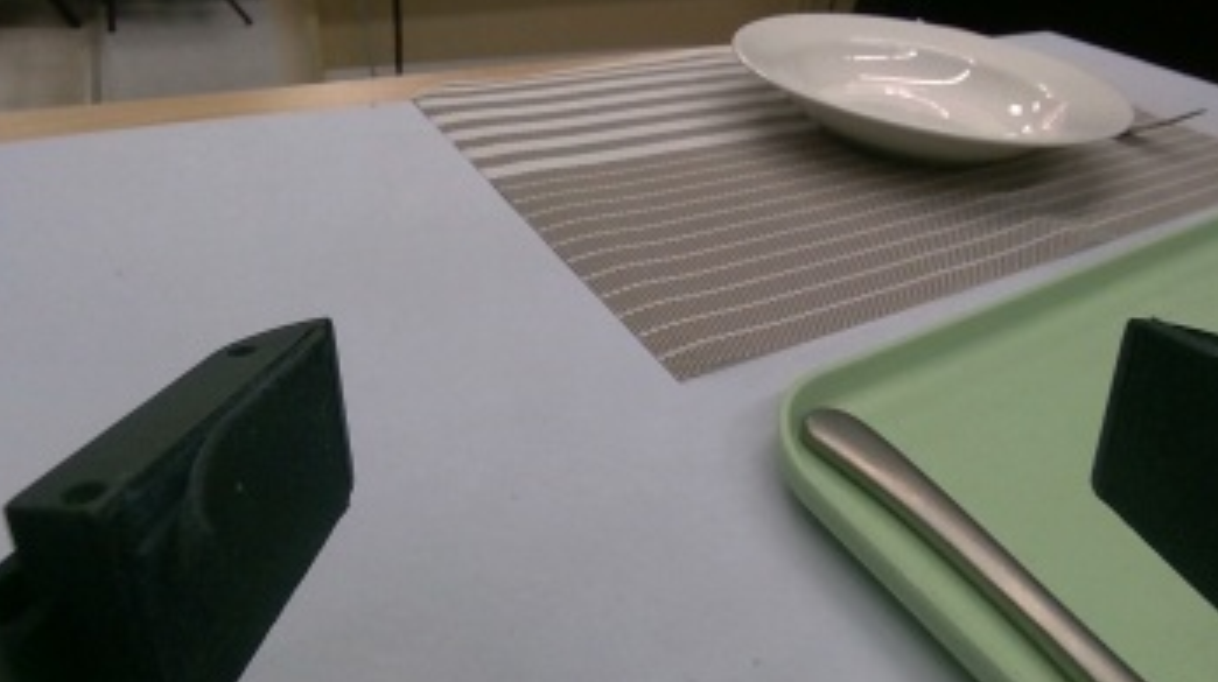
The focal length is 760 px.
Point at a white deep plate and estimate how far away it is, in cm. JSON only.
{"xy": [929, 78], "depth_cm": 47.5}
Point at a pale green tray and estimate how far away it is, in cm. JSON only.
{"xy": [1020, 386], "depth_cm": 24.3}
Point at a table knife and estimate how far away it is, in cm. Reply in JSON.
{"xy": [981, 557], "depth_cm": 17.8}
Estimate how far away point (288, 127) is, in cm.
36.5
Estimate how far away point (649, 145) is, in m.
0.385
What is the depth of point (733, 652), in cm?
16.2
